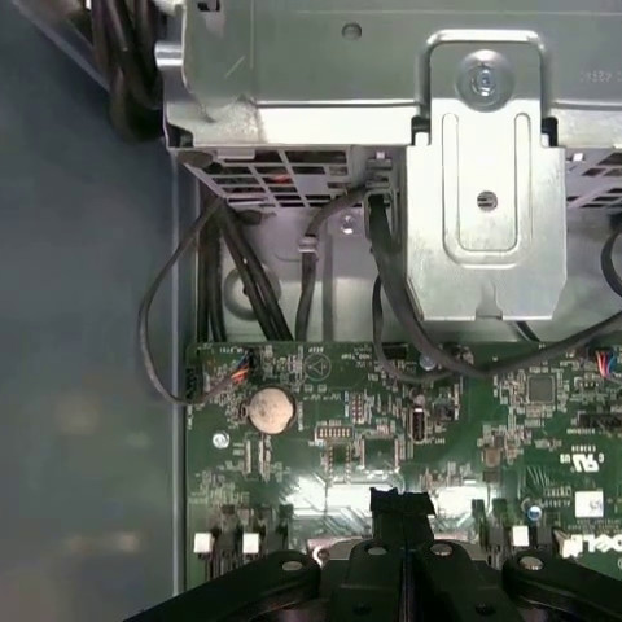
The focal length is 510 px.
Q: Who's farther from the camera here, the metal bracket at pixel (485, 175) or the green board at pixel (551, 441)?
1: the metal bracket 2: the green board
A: 2
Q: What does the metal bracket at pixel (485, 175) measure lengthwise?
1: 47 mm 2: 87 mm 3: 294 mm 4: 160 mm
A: 2
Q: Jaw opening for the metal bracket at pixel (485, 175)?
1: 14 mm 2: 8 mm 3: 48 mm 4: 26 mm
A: 3
